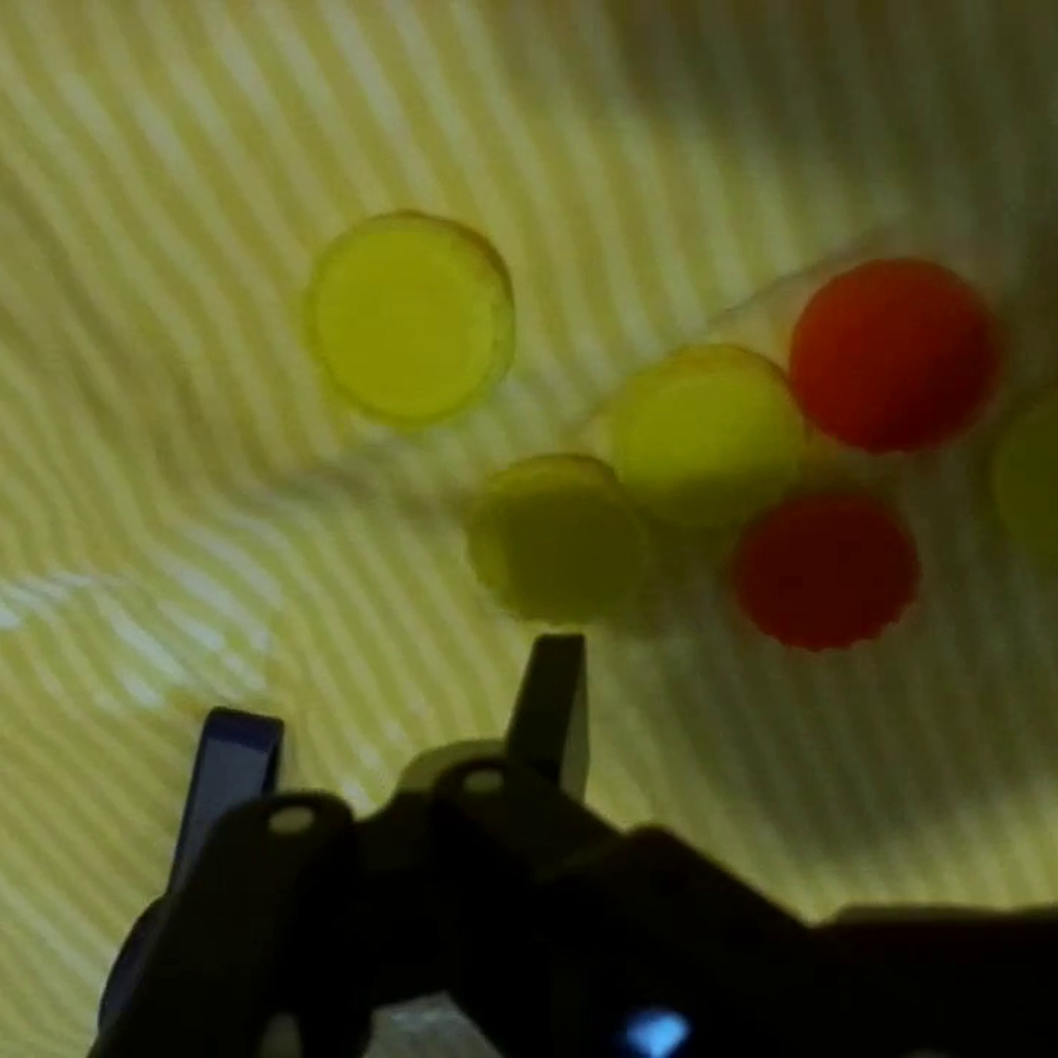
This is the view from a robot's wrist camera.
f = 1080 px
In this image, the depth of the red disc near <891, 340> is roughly 6.4 inches.
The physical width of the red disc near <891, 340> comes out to 1.2 inches.
